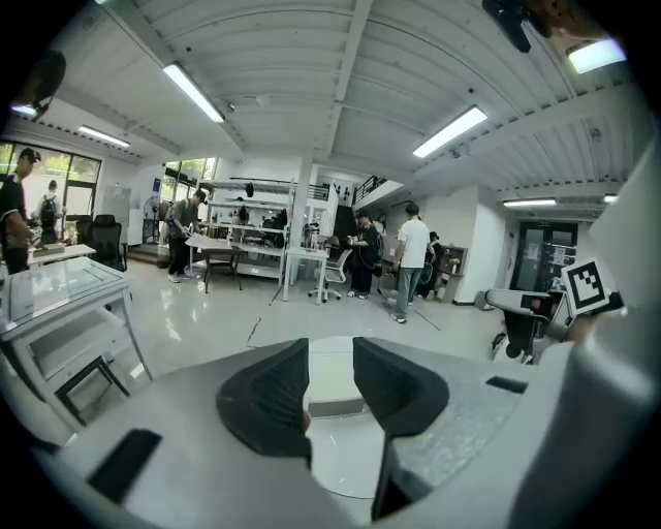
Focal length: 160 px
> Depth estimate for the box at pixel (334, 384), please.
Around 0.28 metres.
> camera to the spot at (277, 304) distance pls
Around 2.07 metres.
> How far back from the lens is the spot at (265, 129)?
Around 2.16 metres.
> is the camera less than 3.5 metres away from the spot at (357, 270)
Yep.
